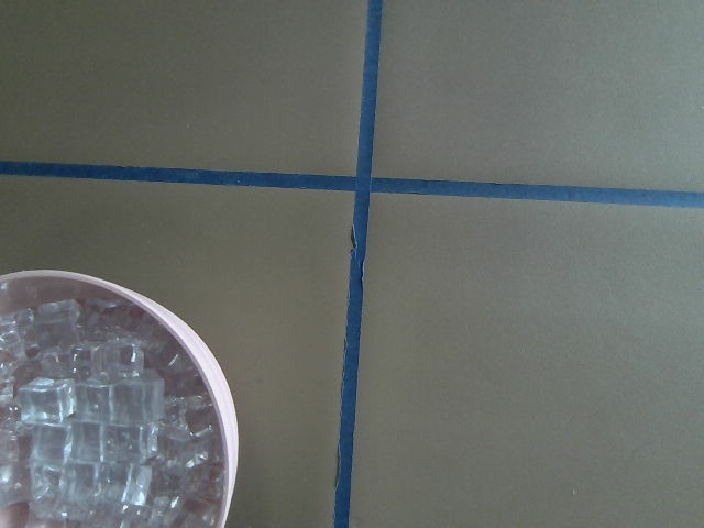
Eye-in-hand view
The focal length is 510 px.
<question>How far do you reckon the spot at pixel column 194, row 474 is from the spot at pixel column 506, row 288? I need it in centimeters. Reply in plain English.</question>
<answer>Around 23.0 centimetres.</answer>
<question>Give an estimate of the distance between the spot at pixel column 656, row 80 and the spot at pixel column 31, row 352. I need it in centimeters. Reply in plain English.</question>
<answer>Looks like 43.8 centimetres.</answer>
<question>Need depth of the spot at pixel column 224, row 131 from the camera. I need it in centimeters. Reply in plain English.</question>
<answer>Close to 36.0 centimetres.</answer>
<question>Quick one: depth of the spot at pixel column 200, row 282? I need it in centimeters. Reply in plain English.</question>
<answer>35.9 centimetres or so.</answer>
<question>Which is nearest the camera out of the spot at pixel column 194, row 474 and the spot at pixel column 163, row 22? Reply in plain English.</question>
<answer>That would be the spot at pixel column 194, row 474.</answer>
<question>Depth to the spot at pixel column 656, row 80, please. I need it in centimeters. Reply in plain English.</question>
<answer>Close to 33.7 centimetres.</answer>
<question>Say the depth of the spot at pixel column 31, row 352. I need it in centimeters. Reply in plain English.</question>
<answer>31.4 centimetres from the camera.</answer>
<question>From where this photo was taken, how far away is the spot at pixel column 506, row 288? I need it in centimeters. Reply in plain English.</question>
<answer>Depth: 34.3 centimetres.</answer>
